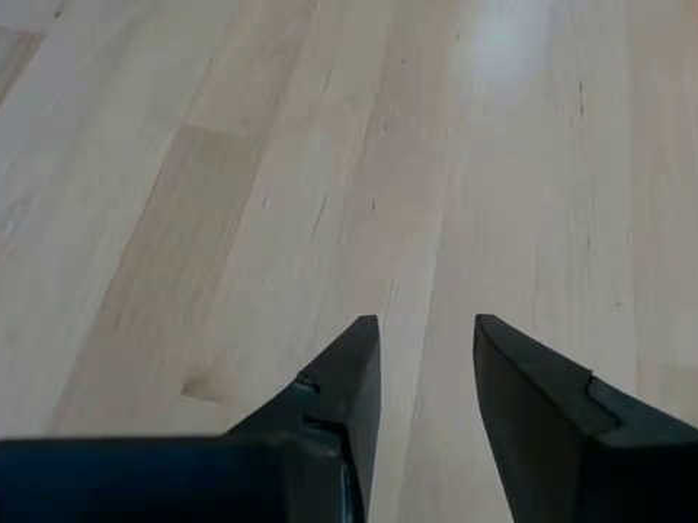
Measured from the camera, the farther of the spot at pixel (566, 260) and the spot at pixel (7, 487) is the spot at pixel (566, 260).
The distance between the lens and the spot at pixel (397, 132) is 9.7 inches.
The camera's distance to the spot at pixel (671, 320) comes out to 8.0 inches.
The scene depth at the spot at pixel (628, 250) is 8.6 inches.
